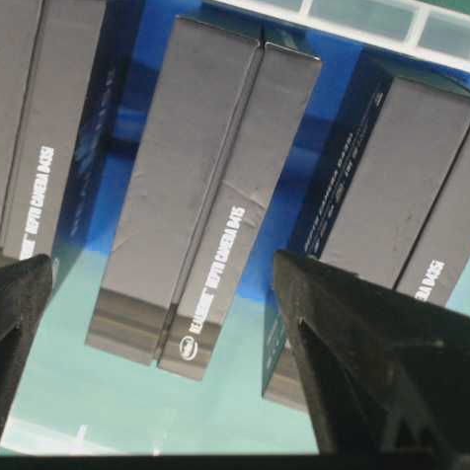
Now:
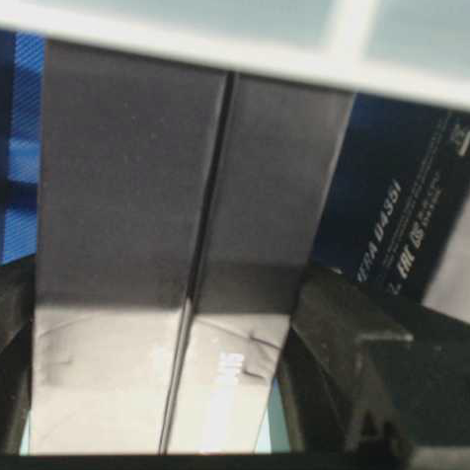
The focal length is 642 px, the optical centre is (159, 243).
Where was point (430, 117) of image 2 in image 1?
[370, 93]
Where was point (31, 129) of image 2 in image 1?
[133, 102]
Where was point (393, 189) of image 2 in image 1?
[350, 136]
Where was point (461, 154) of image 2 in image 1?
[378, 104]
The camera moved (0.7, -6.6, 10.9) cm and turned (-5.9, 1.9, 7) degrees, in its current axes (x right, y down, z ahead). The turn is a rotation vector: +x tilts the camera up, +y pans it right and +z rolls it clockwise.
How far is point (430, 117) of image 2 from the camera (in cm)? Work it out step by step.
In image 1: (370, 93)
Lens distortion: small
With the camera's turn undone = (370, 93) rotated by (5.9, -1.9, -7) degrees = (329, -1)
Disparity in y = -1 - 117 = -118 px
Pixels from centre = -1 - 243 = -244 px
Depth = (focal length · move down - pixels from centre · move ahead) / disparity = (642 · (-6.6) - (-244) · 10.9) / (-118) = (-4237.2 - (-2659.6)) / (-118) = -1577.6 / (-118) = 13.4 cm
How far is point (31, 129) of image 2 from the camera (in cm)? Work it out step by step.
In image 1: (133, 102)
Lens distortion: small
With the camera's turn undone = (133, 102) rotated by (5.9, -1.9, -7) degrees = (89, 36)
Disparity in y = 36 - 129 = -93 px
Pixels from centre = 36 - 243 = -207 px
Depth = (focal length · move down - pixels from centre · move ahead) / disparity = (642 · (-6.6) - (-207) · 10.9) / (-93) = (-4237.2 - (-2256.3)) / (-93) = -1980.9 / (-93) = 21.3 cm
